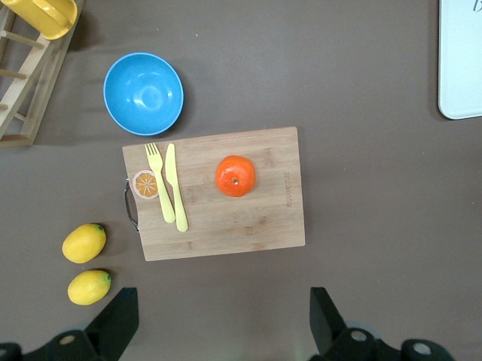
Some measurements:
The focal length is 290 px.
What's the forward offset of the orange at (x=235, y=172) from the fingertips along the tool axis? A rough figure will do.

Approximately 34 cm.

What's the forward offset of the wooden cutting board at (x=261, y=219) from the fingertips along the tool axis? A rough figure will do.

Approximately 41 cm.

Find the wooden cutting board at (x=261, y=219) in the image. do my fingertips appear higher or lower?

Lower.

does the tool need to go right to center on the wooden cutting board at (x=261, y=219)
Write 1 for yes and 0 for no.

1

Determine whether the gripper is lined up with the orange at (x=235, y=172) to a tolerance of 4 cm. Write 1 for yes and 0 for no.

0

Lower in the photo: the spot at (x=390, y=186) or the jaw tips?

The jaw tips.

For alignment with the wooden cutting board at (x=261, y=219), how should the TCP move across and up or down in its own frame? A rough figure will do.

5 cm to the right, 4 cm down.

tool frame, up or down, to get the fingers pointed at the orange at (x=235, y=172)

Up.

